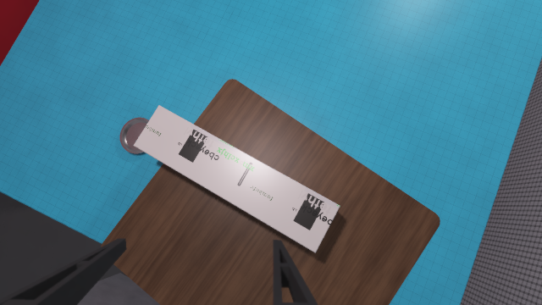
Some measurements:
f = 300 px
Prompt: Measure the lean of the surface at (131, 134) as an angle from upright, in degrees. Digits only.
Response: 89

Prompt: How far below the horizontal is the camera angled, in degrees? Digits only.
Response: 79

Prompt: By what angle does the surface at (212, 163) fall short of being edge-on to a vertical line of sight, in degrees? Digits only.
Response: 90

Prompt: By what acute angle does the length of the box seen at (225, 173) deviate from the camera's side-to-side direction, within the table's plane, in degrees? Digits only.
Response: 30

